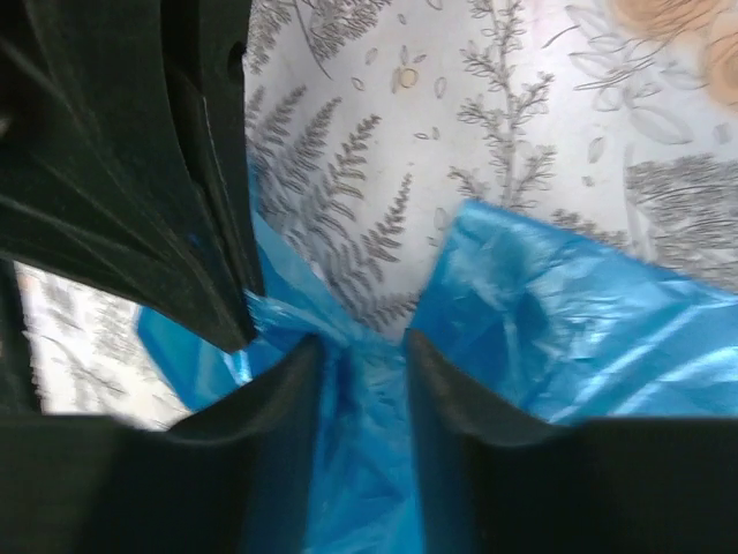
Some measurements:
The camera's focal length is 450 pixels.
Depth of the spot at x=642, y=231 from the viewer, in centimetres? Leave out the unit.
15.4
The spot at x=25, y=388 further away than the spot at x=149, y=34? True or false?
True
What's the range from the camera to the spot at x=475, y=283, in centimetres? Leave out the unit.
16.7
